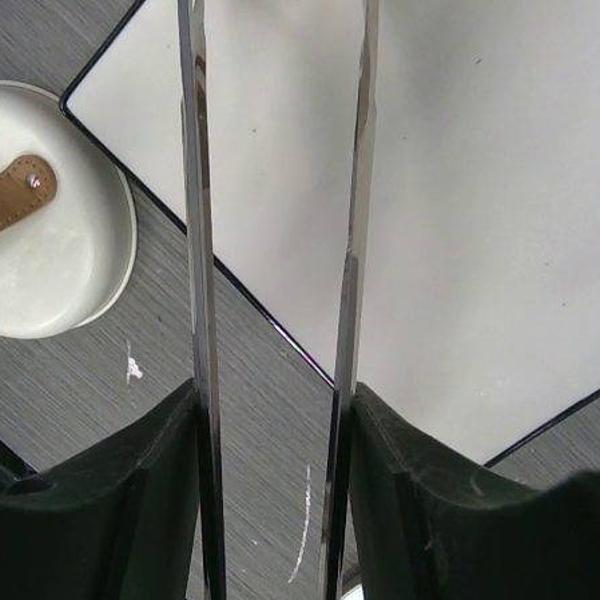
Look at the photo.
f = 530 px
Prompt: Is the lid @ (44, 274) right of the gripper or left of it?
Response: Left

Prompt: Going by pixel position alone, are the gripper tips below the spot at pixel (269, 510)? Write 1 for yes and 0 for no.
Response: 0

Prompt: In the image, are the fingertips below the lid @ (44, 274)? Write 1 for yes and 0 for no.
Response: 1

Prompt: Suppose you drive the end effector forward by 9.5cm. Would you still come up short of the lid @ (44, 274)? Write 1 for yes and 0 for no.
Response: 0

